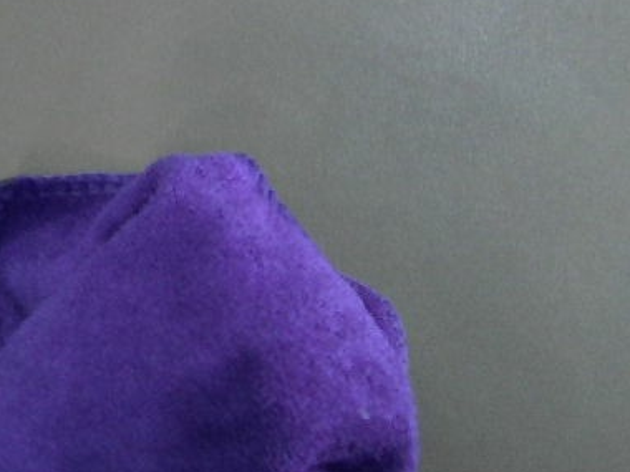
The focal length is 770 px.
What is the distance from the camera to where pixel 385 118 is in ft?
0.69

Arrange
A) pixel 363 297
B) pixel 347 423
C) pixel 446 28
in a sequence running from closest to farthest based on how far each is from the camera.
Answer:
pixel 347 423
pixel 363 297
pixel 446 28

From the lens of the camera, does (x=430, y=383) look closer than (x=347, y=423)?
No

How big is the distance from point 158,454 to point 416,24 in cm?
13.6

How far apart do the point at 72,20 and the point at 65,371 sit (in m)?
0.10

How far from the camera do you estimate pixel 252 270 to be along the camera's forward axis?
15.9 cm

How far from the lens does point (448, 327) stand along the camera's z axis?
0.20 meters

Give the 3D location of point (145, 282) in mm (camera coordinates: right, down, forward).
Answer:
(-36, 10, 161)

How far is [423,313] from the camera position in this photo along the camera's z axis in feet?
0.66

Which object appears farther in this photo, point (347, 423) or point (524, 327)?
point (524, 327)

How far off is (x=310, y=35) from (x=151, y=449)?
0.396 feet

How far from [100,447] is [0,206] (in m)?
0.08

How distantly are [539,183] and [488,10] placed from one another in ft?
0.16

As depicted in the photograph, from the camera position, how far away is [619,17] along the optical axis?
22.4 centimetres

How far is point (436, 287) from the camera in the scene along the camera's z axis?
0.20m

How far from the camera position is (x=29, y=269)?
187 mm

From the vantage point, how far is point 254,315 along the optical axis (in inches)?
6.11

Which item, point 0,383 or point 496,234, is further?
point 496,234

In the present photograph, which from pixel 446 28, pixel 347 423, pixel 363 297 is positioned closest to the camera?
pixel 347 423

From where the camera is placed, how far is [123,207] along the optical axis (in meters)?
0.18

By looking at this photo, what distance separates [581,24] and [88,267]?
149 millimetres

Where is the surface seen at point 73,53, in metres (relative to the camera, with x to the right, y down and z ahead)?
(-0.065, -0.050, 0.207)

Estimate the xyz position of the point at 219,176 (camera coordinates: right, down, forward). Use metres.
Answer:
(-0.021, -0.013, 0.172)
